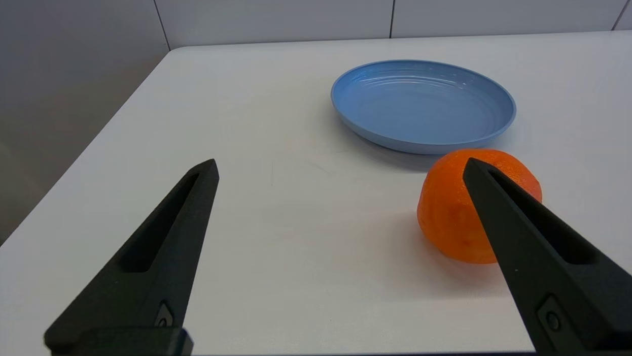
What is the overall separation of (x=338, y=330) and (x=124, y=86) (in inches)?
25.82

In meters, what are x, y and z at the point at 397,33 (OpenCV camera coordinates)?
(0.148, -0.261, 0.590)

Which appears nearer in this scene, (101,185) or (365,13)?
(101,185)

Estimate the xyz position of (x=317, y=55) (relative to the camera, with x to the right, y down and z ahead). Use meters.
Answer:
(0.003, -0.202, 0.543)

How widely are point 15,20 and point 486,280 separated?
31.45 inches

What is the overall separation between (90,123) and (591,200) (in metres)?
0.847

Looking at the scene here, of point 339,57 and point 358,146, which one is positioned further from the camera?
point 339,57

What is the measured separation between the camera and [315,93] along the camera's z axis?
442 millimetres

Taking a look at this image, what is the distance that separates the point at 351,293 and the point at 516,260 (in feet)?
0.480

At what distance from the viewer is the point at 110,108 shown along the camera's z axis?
0.680 m

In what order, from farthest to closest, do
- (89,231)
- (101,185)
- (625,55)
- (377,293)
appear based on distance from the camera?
(625,55) → (101,185) → (89,231) → (377,293)

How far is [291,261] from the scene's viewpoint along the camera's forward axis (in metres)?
0.241

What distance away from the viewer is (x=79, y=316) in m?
0.062

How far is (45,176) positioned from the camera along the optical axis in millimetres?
797

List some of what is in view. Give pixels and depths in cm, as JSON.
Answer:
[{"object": "plate", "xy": [422, 105], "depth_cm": 39.6}]

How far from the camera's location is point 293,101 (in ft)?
1.399

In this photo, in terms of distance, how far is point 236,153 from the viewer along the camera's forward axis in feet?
1.137

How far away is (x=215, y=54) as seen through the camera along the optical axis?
56.6 cm
